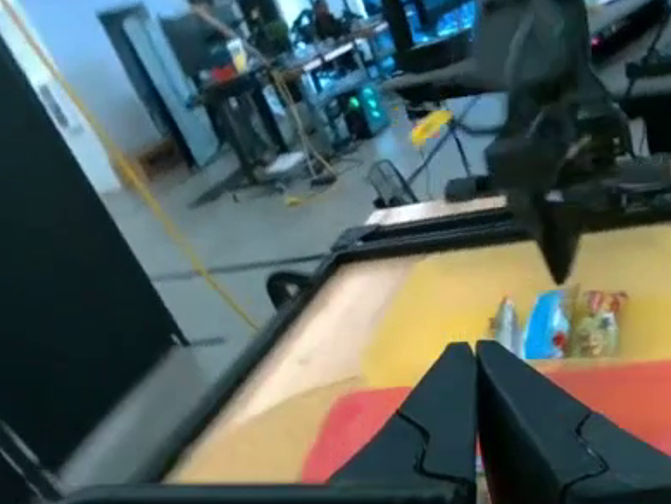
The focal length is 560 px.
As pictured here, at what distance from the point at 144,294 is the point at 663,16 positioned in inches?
98.14

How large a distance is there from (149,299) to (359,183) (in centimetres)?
191.5

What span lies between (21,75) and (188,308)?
143.2cm

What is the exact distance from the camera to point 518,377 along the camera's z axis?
84 mm

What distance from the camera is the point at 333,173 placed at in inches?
184.46

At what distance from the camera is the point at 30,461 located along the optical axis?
7.377ft

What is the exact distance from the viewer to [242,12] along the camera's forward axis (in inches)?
198.72

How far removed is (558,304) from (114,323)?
8.292ft

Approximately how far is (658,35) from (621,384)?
0.93 meters

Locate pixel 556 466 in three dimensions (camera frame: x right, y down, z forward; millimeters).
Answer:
(24, 24, 58)

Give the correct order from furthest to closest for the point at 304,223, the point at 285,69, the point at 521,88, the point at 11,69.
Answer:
the point at 285,69 → the point at 304,223 → the point at 11,69 → the point at 521,88

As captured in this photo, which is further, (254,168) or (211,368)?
(254,168)

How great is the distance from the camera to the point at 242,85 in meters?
4.80

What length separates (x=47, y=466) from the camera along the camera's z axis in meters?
2.31

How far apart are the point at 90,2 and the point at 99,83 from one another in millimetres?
683

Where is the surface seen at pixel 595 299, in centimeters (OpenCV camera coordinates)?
(23.7, 4.3, 47.9)

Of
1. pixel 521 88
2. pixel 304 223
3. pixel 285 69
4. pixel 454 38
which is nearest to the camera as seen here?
pixel 521 88

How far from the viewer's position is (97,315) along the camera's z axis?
8.617 feet

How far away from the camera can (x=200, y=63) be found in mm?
4965

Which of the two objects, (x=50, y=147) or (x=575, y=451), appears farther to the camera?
(x=50, y=147)

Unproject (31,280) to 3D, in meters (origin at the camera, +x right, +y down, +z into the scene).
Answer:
(-1.182, 0.114, 2.389)

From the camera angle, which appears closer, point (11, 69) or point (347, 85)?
point (11, 69)

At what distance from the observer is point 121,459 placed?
7.378 feet
